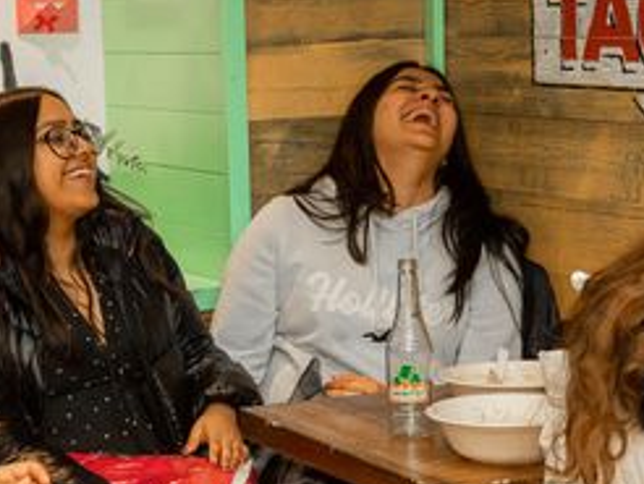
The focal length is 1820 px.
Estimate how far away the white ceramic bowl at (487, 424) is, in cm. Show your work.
Edge pixels: (426, 415), (547, 412)
True size: about 18.5 cm
Apparent size = sqrt((547 - 426)^2 + (415 - 412)^2) = 121 px
Distance = focal length * true size / apparent size = 1820 * 18.5 / 121 = 278.3 cm
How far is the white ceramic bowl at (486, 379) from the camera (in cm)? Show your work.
Edge pixels: (441, 377), (545, 376)
True size: about 18.0 cm
Apparent size = sqrt((545 - 441)^2 + (377 - 376)^2) = 104 px
Distance = focal length * true size / apparent size = 1820 * 18.0 / 104 = 315.0 cm
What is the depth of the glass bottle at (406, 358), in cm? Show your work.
Edge pixels: (409, 257), (408, 437)
True size: about 30.8 cm
Apparent size = sqrt((409 - 408)^2 + (437 - 257)^2) = 180 px
Distance = focal length * true size / apparent size = 1820 * 30.8 / 180 = 311.4 cm
